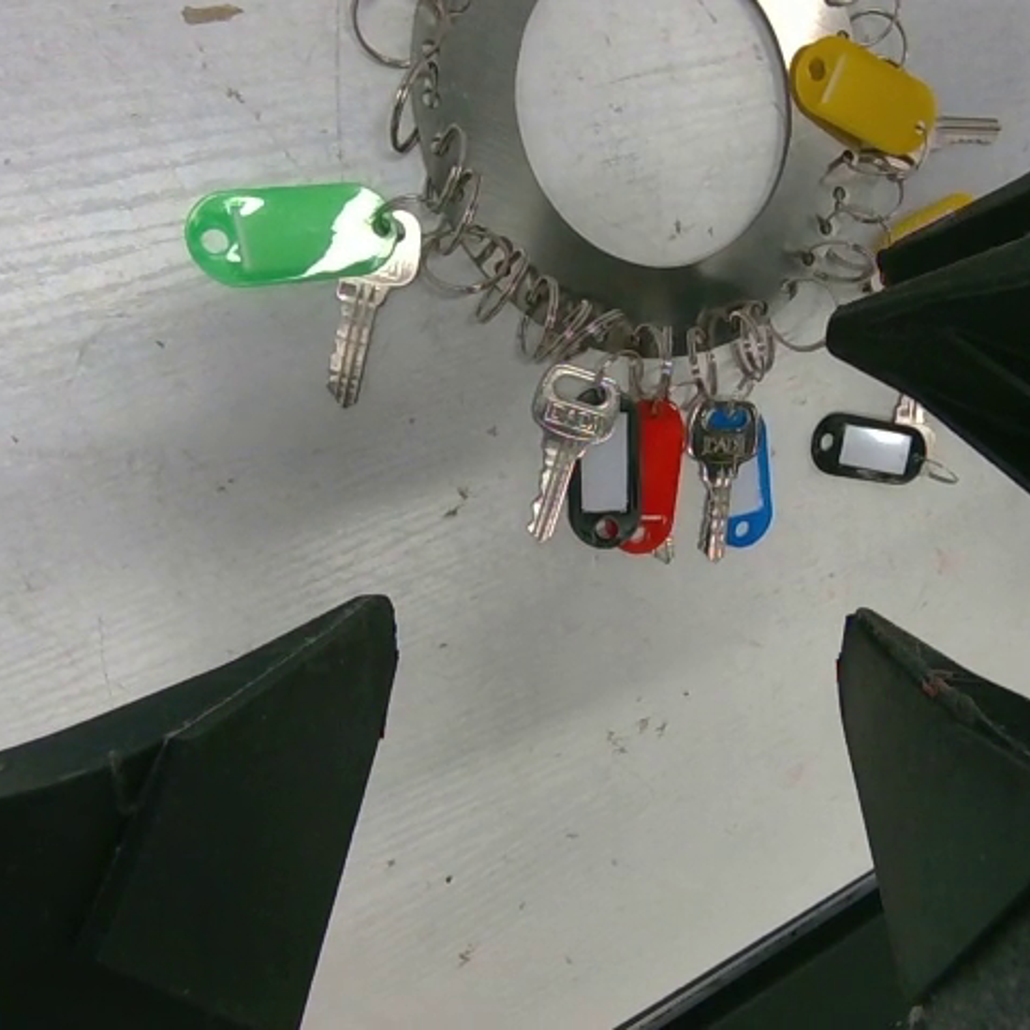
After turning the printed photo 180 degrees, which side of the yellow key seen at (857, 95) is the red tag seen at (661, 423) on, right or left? right
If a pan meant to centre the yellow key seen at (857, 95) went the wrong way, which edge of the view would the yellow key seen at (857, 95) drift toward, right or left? right
